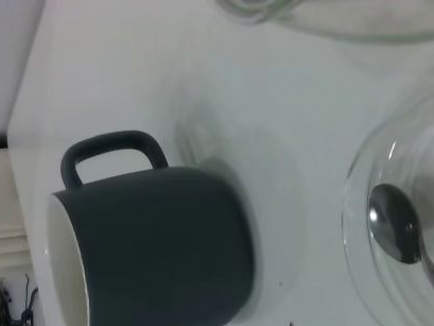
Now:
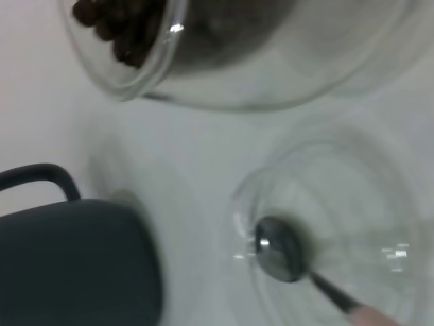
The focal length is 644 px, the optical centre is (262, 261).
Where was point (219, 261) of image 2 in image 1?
[323, 232]
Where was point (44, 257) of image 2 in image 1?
[135, 225]
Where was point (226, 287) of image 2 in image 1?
[331, 260]
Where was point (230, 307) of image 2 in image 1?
[335, 282]
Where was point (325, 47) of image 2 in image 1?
out of view
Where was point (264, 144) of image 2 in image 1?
[389, 97]
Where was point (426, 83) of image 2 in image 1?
out of view
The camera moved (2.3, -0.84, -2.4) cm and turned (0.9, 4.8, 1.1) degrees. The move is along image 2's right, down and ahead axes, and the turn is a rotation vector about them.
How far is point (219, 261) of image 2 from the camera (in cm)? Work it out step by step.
Match in image 1: (323, 232)
Lens distortion: small
Without the rotation = (323, 232) rotated by (-0.9, -4.8, -1.1) degrees = (268, 242)
Shift in x = 268 - 219 = 49 px
Pixels from centre = 268 - 262 = 6 px
Depth = (focal length * move right - pixels from centre * move ahead) / shift = (644 * 2.3 - 6 * (-2.4)) / 49 = (1481.2 - (-14.4)) / 49 = 1495.6 / 49 = 30.5 cm
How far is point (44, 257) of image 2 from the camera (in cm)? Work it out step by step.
Match in image 1: (135, 225)
Lens distortion: small
Without the rotation = (135, 225) rotated by (-0.9, -4.8, -1.1) degrees = (77, 238)
Shift in x = 77 - 44 = 33 px
Pixels from centre = 77 - 262 = -185 px
Depth = (focal length * move right - pixels from centre * move ahead) / shift = (644 * 2.3 - (-185) * (-2.4)) / 33 = (1481.2 - 444) / 33 = 1037.2 / 33 = 31.4 cm
